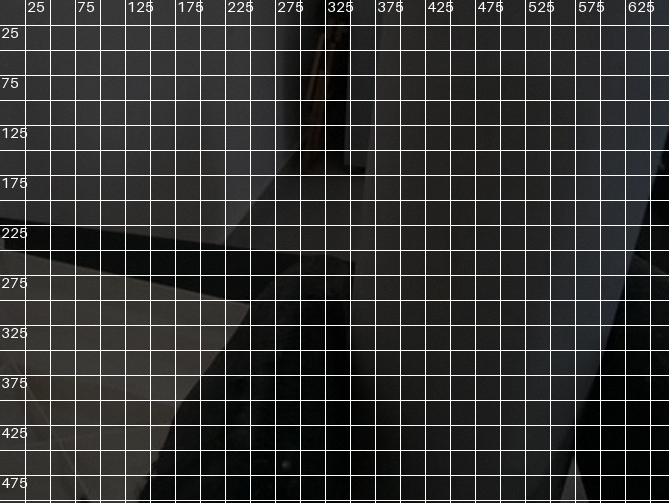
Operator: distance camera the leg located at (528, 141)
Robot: 5.5 centimetres
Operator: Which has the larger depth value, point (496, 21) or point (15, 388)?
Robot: point (15, 388)
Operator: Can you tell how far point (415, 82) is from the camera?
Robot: 5.8 centimetres
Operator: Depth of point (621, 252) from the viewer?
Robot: 6.1 centimetres
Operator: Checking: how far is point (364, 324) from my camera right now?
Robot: 7.0 centimetres
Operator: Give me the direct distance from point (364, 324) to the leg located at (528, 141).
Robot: 2.7 centimetres
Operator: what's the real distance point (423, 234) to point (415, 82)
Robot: 1.4 centimetres
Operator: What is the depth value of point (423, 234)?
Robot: 6.0 centimetres
